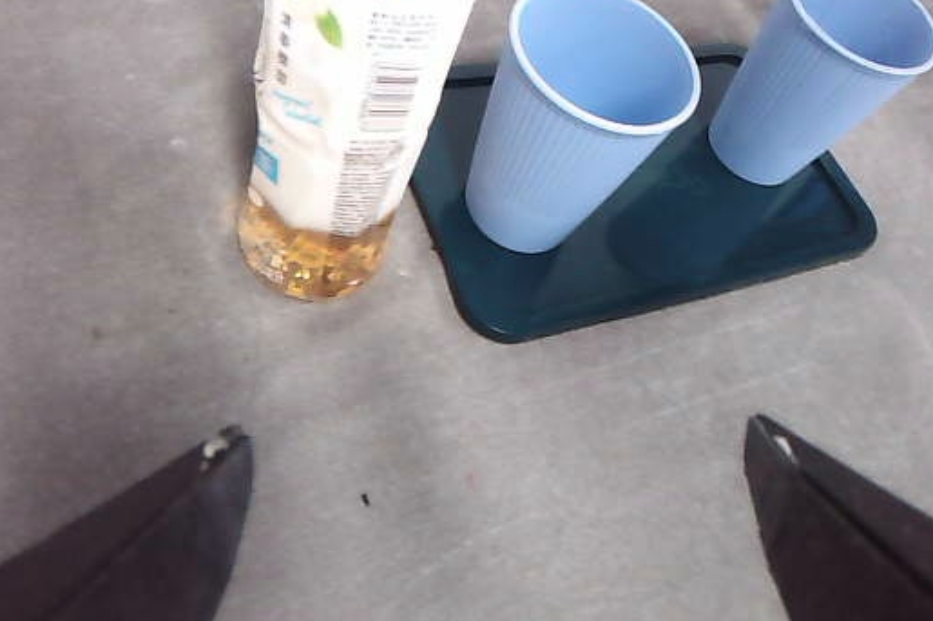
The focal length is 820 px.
Am I supposed to move up or down in my camera frame to point at the blue cup seen at [598, 78]?
Camera frame says up.
Side offset from my fingertips to the blue cup seen at [598, 78]? Roughly is fine.
Should be 4 cm to the right.
how much distance between gripper fingers and the tray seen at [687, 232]
Roughly is fine.
Approximately 33 cm.
